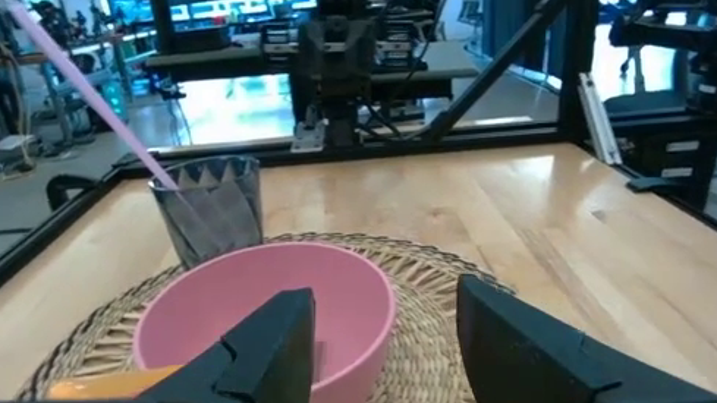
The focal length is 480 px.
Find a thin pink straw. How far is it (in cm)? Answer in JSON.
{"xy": [43, 40], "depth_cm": 25.3}
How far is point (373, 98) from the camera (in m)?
1.044
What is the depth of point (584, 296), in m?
0.377
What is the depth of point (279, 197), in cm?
62.5
